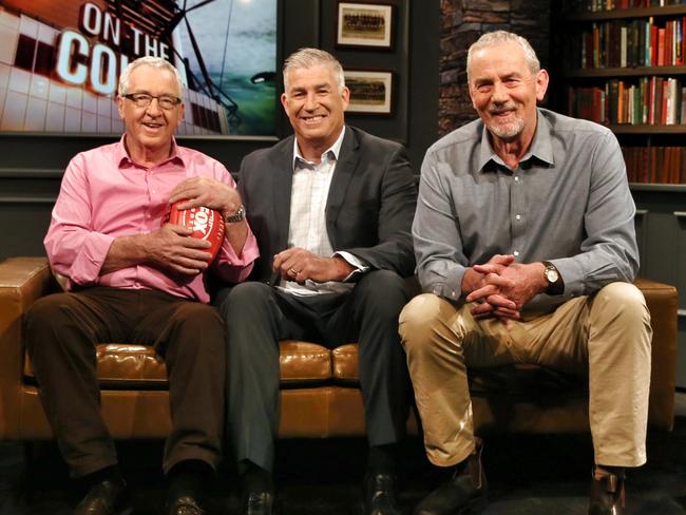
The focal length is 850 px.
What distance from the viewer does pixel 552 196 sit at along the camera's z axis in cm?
235

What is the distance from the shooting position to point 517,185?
237cm

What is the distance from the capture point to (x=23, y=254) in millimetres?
3664

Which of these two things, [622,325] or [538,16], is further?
[538,16]

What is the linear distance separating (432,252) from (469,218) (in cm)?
15

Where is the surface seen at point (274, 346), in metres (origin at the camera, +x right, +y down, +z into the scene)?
(-0.18, 0.24, 2.28)

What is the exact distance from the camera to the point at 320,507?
2.28 metres

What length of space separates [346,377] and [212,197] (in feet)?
2.13

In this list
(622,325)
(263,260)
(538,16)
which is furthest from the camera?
(538,16)

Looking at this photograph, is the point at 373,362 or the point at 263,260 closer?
the point at 373,362

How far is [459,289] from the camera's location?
223 cm

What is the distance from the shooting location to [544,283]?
2176mm

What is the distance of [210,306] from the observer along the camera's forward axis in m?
2.35

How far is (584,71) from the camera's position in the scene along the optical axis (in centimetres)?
424

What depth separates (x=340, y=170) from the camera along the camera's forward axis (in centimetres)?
263

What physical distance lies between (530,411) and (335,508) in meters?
0.61

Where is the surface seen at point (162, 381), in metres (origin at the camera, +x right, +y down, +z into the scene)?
(-0.49, 0.34, 2.29)

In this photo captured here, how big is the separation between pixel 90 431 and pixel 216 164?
3.33ft

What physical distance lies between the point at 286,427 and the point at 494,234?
0.79 metres

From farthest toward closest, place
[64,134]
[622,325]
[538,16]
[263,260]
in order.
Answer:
[538,16] > [64,134] > [263,260] > [622,325]

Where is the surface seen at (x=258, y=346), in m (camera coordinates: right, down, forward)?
(-0.22, 0.24, 2.23)

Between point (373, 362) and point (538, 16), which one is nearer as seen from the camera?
point (373, 362)

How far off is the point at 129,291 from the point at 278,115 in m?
1.54
